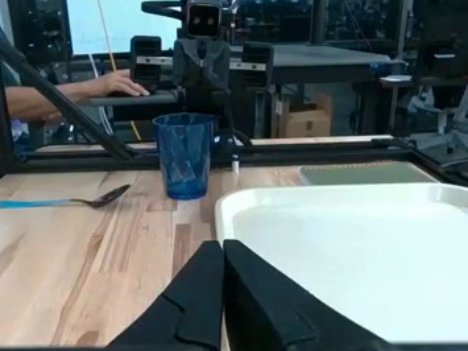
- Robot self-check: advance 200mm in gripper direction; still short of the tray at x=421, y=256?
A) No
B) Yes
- B
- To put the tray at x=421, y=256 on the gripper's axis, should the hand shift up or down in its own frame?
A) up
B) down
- B
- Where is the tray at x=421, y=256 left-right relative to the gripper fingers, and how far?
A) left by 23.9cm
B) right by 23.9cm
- B
